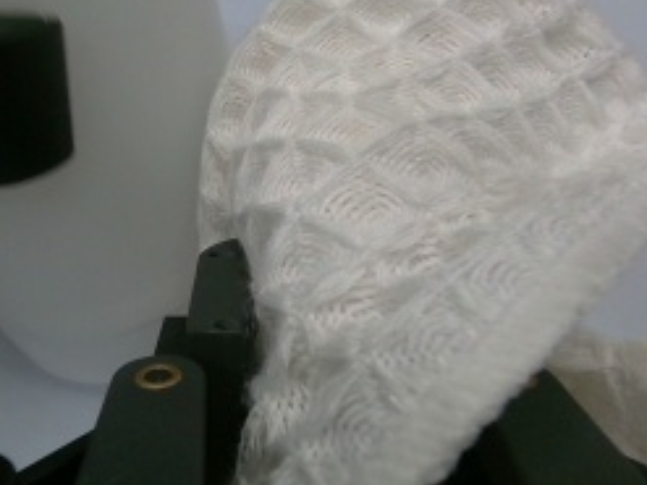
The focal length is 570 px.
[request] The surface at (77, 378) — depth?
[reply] It's about 15.0 centimeters away.
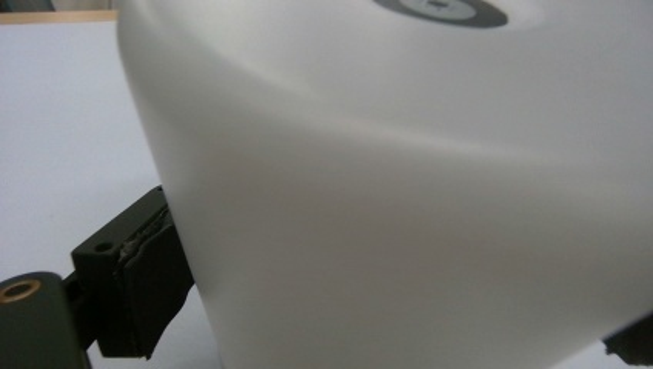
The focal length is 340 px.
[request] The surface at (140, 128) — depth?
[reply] It's about 20.9 centimeters away.
